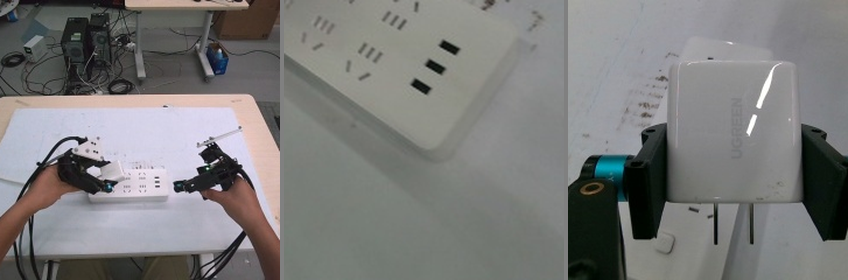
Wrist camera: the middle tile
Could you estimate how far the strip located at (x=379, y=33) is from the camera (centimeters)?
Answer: 22.7 centimeters
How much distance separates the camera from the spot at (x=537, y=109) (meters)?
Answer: 0.225 meters
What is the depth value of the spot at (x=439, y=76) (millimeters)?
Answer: 211 millimeters
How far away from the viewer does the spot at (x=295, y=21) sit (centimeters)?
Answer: 24.4 centimeters
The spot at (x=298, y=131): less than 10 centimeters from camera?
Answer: no
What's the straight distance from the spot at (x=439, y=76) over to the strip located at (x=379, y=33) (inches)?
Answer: 1.9 inches
